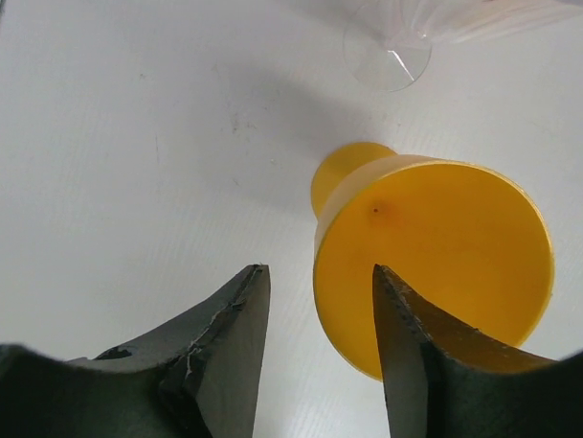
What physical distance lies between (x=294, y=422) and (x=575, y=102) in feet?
1.10

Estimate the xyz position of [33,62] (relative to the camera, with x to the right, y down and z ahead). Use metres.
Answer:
(-0.175, -0.107, 0.297)

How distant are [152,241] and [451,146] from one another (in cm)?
23.3

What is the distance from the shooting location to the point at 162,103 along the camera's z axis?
298 mm

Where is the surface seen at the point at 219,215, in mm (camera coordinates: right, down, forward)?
(-52, -3, 313)

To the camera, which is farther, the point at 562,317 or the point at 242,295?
the point at 562,317

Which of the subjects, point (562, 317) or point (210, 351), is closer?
point (210, 351)

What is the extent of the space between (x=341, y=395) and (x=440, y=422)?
302mm

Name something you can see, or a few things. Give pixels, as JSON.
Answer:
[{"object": "bowl", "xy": [449, 248]}]

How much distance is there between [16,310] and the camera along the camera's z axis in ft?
1.10

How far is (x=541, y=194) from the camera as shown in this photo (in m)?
0.30

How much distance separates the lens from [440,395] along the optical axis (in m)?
0.06

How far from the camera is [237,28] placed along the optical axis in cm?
28.6

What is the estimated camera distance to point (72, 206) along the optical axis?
1.040 ft

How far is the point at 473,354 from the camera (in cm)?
6.9

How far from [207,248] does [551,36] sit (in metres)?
0.29

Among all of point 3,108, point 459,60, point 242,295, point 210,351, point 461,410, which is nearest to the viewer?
point 461,410

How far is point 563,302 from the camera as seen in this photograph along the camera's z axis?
0.32 meters
